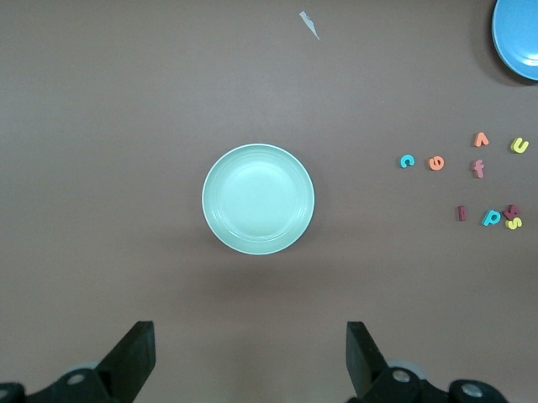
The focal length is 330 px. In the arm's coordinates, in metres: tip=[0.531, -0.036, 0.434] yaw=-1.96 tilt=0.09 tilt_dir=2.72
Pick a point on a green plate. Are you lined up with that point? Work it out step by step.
Green plate: pixel (258, 198)
Spot straight below the gripper: (266, 196)
Gap right in the image ≈ -0.015 m
Gap up in the image ≈ -0.003 m
Image right, in the arm's axes = (cos(yaw), sin(yaw)) = (cos(-1.96), sin(-1.96)) = (-0.379, -0.925)
Image up, in the arm's axes = (-sin(yaw), cos(yaw)) = (0.925, -0.379)
Move = gap right * image right + gap up * image up = -0.015 * (-0.379, -0.925) + (-0.003) * (0.925, -0.379) = (0.003, 0.015) m
Target = tip + move = (0.531, -0.036) + (0.003, 0.015) = (0.534, -0.021) m
Distance to move = sqrt(0.003^2 + 0.015^2) = 0.015 m
Lined up (within 0.02 m)? 0.015 < 0.02, so yes
